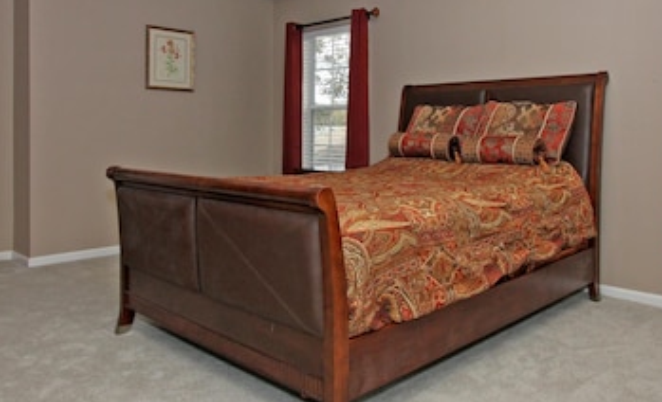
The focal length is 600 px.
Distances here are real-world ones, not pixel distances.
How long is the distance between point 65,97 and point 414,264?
391cm

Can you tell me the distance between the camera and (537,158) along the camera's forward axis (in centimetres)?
360

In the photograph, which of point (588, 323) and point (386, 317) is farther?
point (588, 323)

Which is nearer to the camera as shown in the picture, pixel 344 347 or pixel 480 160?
pixel 344 347

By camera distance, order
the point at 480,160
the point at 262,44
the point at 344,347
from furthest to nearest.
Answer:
the point at 262,44
the point at 480,160
the point at 344,347

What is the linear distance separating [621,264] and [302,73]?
3604 millimetres

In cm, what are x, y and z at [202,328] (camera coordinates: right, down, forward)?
(-56, 56, 271)

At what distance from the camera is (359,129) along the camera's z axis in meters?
5.33

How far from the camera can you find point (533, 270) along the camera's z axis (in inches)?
122

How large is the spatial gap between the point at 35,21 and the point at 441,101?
3256 millimetres

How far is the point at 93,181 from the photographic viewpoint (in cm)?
532

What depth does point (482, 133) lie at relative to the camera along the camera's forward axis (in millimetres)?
3973

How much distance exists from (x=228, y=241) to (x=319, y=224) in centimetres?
57

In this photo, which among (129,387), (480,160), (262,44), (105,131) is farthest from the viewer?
(262,44)

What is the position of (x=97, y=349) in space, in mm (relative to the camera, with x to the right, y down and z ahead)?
(-1117, 716, 3024)

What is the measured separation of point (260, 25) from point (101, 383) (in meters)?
4.59

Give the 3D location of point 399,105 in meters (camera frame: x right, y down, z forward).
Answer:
(0.61, -0.84, 5.15)

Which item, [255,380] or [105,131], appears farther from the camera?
[105,131]

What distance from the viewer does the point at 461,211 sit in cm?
258

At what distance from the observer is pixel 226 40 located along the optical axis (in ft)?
20.0

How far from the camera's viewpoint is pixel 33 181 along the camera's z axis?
4.98 meters

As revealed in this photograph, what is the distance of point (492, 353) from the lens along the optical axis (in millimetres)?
2864

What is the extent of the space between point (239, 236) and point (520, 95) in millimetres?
2602
